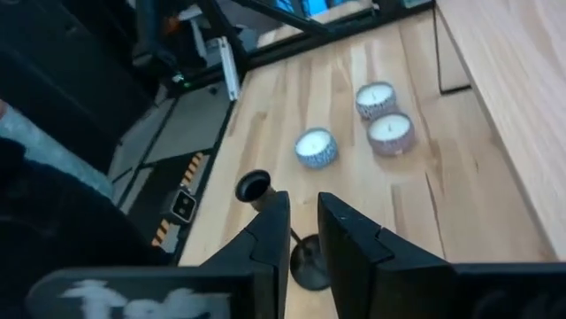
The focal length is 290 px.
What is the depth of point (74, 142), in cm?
241.4
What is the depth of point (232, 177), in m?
0.510
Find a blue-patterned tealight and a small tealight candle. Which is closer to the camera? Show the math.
Blue-patterned tealight: pixel (315, 145), depth ≈ 42.5 cm
Small tealight candle: pixel (392, 128), depth ≈ 38.6 cm
Depths: 38.6 < 42.5
Closer: small tealight candle
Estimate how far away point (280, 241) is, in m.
0.070
